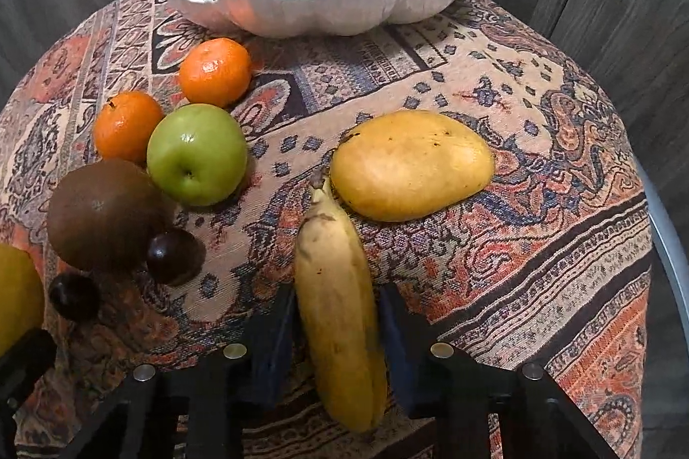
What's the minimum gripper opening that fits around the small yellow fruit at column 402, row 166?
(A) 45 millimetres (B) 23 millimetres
A
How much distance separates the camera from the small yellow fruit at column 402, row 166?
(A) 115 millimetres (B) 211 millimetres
A
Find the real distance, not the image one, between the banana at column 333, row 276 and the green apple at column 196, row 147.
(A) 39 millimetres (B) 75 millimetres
B
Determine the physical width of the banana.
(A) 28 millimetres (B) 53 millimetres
A
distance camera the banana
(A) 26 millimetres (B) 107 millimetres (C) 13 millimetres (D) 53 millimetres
B
